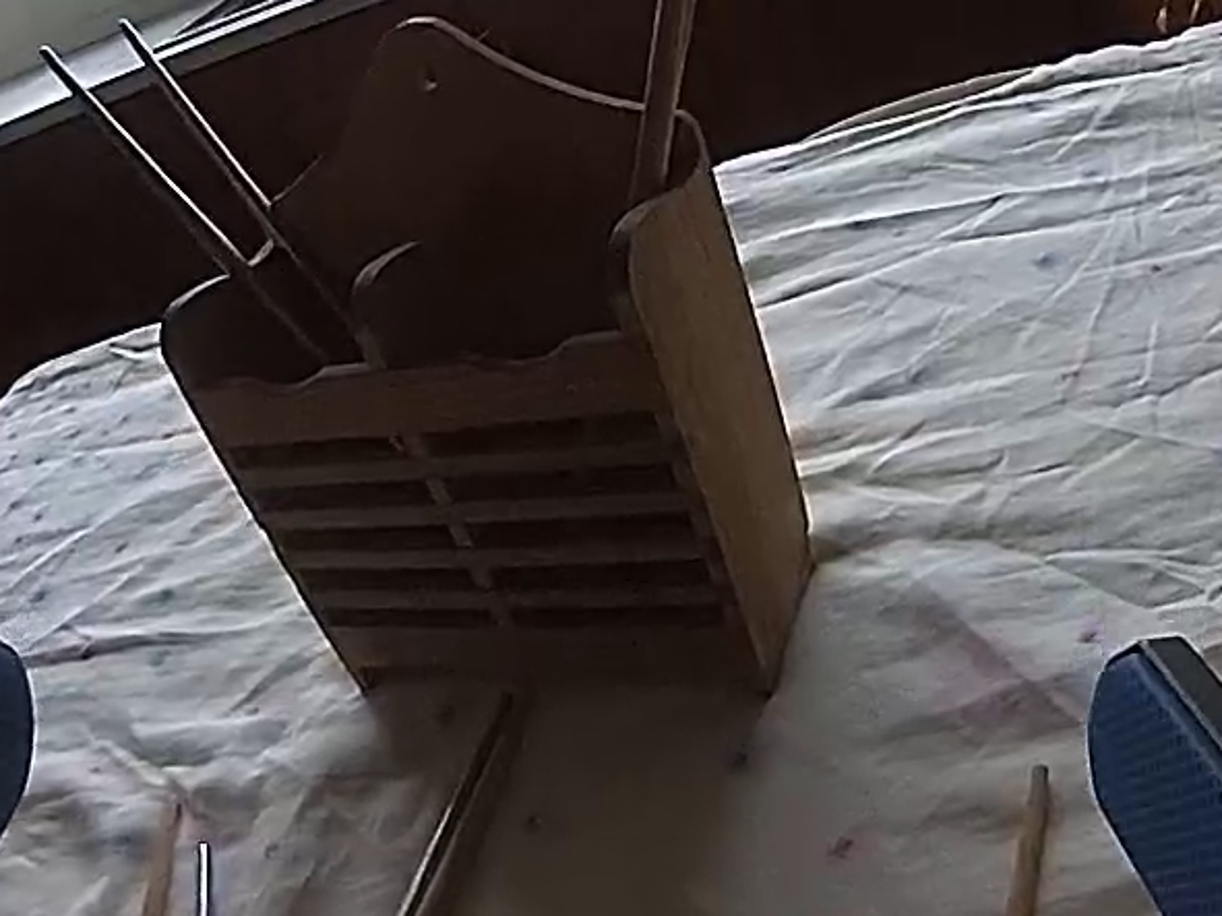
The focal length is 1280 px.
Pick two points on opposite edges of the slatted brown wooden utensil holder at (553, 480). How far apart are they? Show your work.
Real span ≈ 18.9 cm
Edge pixels: (380, 47), (557, 682)
Span in pixels = √((557 - 380)² + (682 - 47)²) = 659 px
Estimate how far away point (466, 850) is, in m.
0.31
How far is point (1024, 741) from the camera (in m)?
0.28
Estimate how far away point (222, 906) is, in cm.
31.7
